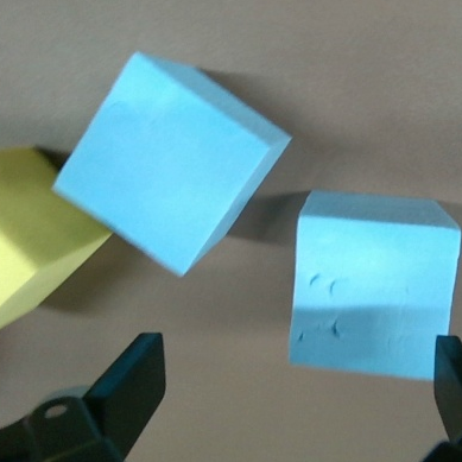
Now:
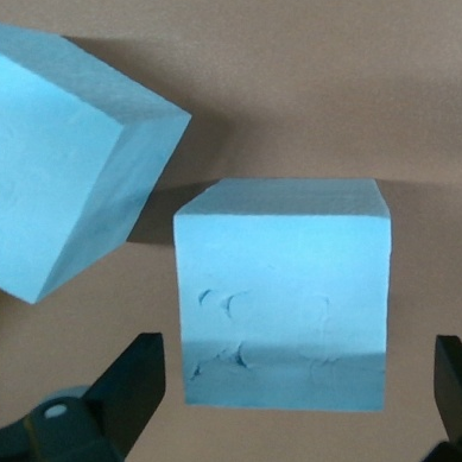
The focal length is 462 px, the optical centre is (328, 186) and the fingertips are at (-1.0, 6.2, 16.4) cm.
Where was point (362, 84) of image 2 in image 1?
[431, 124]
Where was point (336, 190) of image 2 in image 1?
[409, 206]
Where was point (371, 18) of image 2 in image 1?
[441, 72]
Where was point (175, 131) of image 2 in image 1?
[280, 150]
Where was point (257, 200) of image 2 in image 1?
[354, 209]
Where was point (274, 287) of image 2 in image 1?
[368, 276]
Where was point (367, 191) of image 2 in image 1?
[434, 209]
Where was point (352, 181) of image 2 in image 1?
[417, 200]
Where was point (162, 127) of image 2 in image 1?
[278, 148]
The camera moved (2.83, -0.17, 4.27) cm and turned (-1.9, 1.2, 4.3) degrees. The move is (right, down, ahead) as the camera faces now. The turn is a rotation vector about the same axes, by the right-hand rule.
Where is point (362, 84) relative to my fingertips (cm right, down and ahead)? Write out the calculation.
Match in image 1: (431, 124)
Lens distortion: small
With the camera's turn undone = (431, 124) rotated by (1.9, -1.2, -4.3) degrees = (416, 101)
Disparity in x = 416 - 362 = 54 px
Pixels from centre = 416 - 328 = 88 px
Depth = (focal length * move right - pixels from centre * move ahead) / disparity = (462 * 2.83 - 88 * 4.27) / 54 = (1307.46 - 375.76) / 54 = 931.7 / 54 = 17.3 cm
Right of the camera = (x - centre x) * depth / focal length = (362 - 328) * 17.3 / 462 = 1.3 cm
Down from the camera = (y - centre y) * depth / focal length = (84 - 186) * 17.3 / 462 = -3.8 cm
Offset = (right, down, depth) - fingertips = (1.3, -3.8, 17.3) - (-1.0, 6.2, 16.4) = (2.3, -10.0, 0.9) cm
Between the fingers? no
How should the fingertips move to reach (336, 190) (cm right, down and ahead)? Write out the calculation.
Match in image 1: (409, 206)
Lens distortion: small
With the camera's turn undone = (409, 206) rotated by (1.9, -1.2, -4.3) degrees = (400, 185)
Disparity in x = 400 - 336 = 64 px
Pixels from centre = 400 - 328 = 72 px
Depth = (focal length * move right - pixels from centre * move ahead) / disparity = (462 * 2.83 - 72 * 4.27) / 64 = (1307.46 - 307.44) / 64 = 1000.02 / 64 = 15.6 cm
Right of the camera = (x - centre x) * depth / focal length = (336 - 328) * 15.6 / 462 = 0.3 cm
Down from the camera = (y - centre y) * depth / focal length = (190 - 186) * 15.6 / 462 = 0.1 cm
Offset = (right, down, depth) - fingertips = (0.3, 0.1, 15.6) - (-1.0, 6.2, 16.4) = (1.3, -6.1, -0.8) cm
Between the fingers? no
